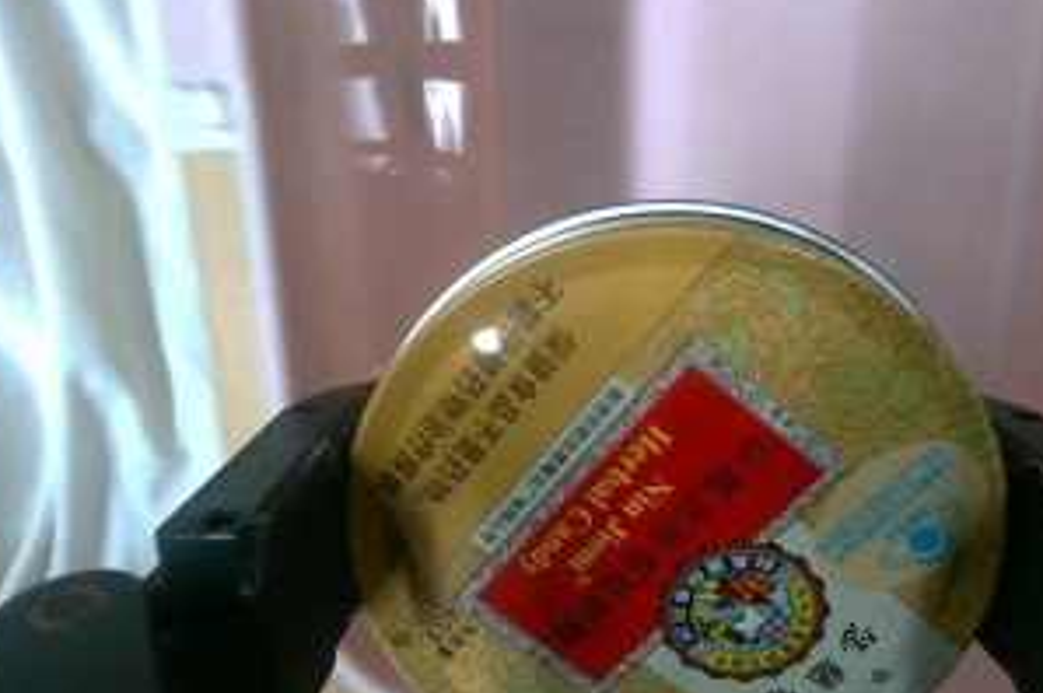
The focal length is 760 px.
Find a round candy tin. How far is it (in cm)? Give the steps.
Location: (684, 481)
Opposite edges: (355, 500), (1002, 500)
Apparent size = 1002 - 355 = 647 px
True size: about 6.9 cm
Distance = focal length * true size / apparent size = 760 * 6.9 / 647 = 8.1 cm
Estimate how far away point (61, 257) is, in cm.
23.3
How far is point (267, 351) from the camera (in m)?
0.24
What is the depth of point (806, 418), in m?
0.08
